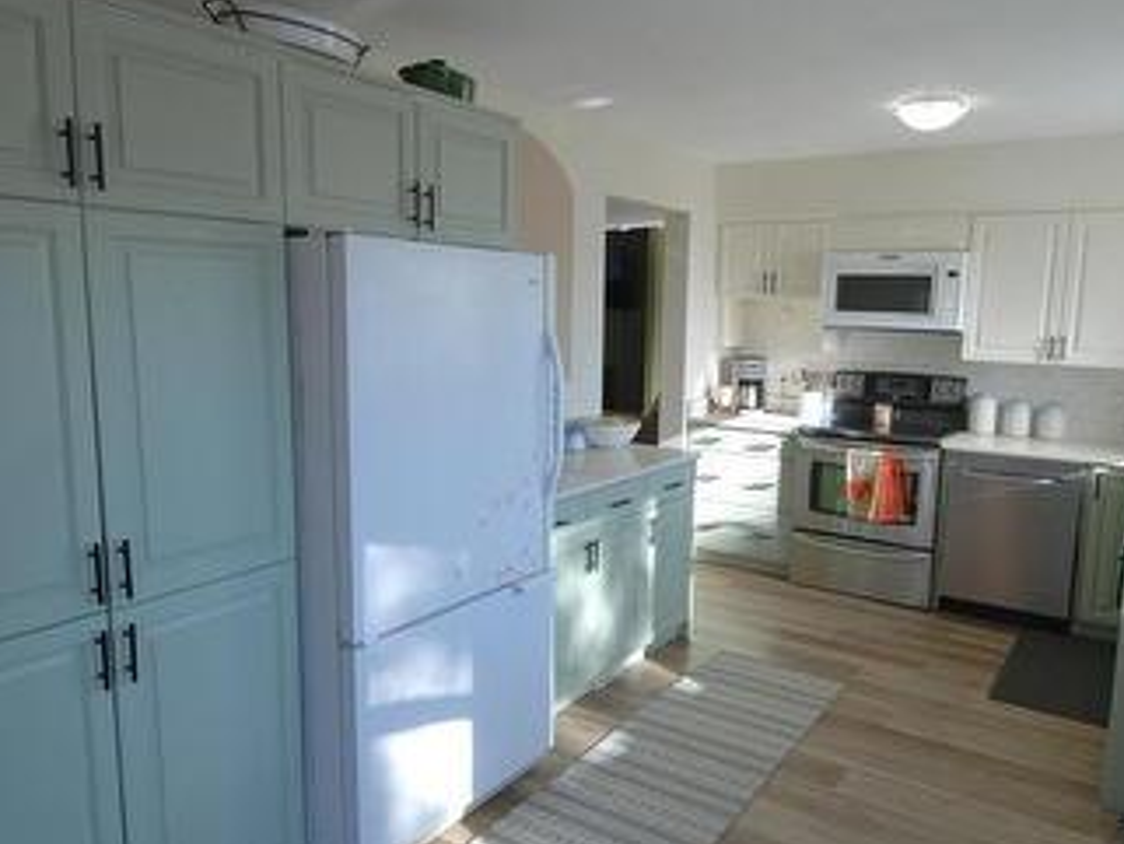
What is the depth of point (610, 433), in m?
3.83
